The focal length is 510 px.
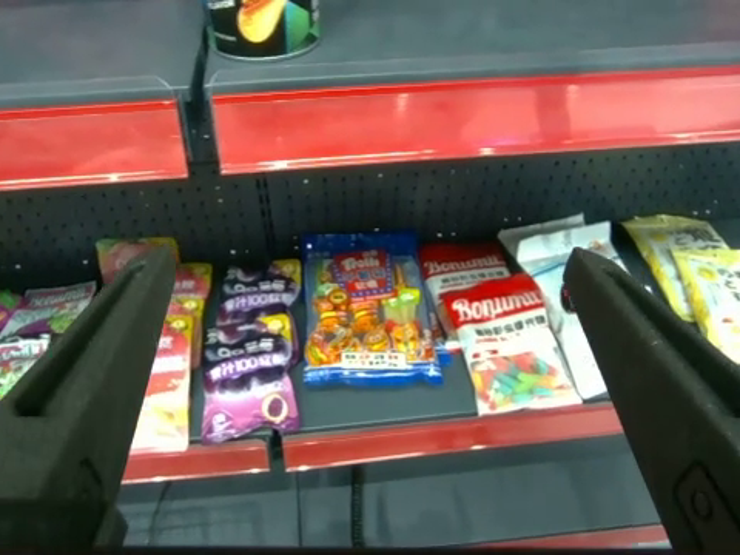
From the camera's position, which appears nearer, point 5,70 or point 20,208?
point 5,70

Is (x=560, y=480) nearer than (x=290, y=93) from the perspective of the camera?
No

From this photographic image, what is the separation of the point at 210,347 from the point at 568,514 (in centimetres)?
72.3

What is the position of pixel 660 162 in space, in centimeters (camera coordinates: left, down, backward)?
(-41.4, -16.3, -74.3)

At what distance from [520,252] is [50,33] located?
1.846 ft

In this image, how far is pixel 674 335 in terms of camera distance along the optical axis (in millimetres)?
99

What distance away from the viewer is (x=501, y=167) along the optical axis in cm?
69.8

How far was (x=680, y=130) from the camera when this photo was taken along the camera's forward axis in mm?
290

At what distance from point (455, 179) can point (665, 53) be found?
16.94 inches

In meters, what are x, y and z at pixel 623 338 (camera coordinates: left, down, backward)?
(-0.053, 0.013, -0.107)

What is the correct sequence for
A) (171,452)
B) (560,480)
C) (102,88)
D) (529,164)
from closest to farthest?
1. (102,88)
2. (171,452)
3. (529,164)
4. (560,480)

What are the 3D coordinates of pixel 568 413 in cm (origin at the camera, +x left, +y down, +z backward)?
(-23.2, 16.1, -59.7)

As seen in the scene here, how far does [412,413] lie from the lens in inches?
22.78

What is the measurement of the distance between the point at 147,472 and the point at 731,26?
628mm

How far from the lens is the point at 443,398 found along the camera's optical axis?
1.944 feet

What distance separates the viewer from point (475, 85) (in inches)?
10.29

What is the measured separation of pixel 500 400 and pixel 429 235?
0.923 ft

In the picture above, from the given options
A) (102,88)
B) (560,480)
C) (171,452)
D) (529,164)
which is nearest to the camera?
(102,88)

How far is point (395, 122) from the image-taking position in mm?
263

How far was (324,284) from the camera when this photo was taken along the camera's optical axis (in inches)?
25.83

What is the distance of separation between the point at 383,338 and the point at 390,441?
4.74 inches

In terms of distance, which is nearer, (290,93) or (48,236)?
(290,93)

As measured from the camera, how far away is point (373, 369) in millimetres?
582
